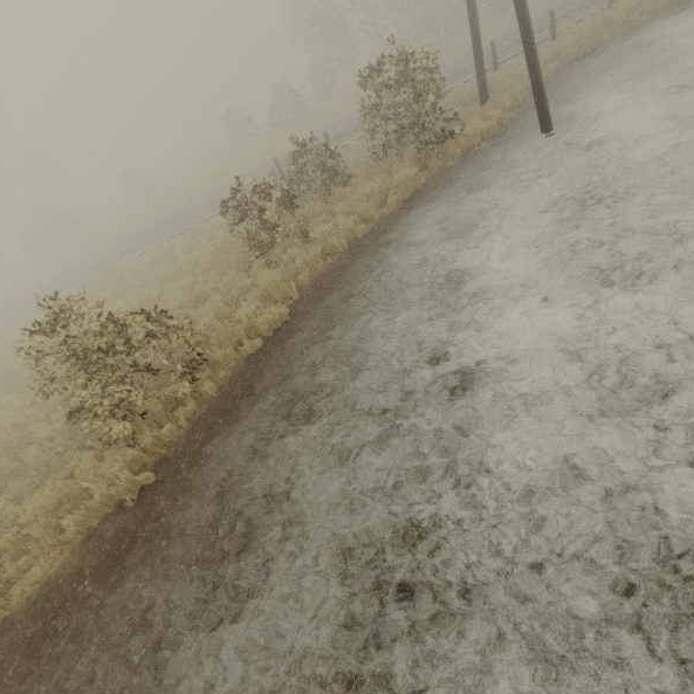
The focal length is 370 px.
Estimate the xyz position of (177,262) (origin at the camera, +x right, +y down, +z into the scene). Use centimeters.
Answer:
(-627, -310, 1398)

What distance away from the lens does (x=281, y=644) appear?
11.9 feet

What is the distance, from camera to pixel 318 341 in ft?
23.4

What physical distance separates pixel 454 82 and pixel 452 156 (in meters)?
8.71

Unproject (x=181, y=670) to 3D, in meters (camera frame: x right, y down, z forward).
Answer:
(-1.70, 3.32, 3.80)

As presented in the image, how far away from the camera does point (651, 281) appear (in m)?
5.13

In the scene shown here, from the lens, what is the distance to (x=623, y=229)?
6.11 meters

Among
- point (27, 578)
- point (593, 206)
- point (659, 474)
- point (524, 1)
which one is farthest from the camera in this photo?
point (524, 1)

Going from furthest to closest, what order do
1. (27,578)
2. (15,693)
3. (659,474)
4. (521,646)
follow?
(27,578) → (15,693) → (659,474) → (521,646)

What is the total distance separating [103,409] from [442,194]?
8.88 metres

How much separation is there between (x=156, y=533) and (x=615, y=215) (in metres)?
8.85

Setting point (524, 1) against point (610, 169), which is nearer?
point (610, 169)

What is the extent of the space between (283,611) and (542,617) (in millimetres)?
2460

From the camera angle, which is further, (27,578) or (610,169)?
(610,169)

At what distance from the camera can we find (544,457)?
13.0 feet

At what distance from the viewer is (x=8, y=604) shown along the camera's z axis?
528cm

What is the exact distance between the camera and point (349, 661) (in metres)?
3.31

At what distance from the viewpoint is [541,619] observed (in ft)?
9.95

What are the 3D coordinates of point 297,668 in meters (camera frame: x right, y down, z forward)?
(-0.46, 2.99, 3.42)

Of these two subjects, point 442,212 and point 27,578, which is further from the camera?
point 442,212

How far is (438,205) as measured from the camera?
30.8 feet

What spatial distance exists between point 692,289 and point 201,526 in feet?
23.4
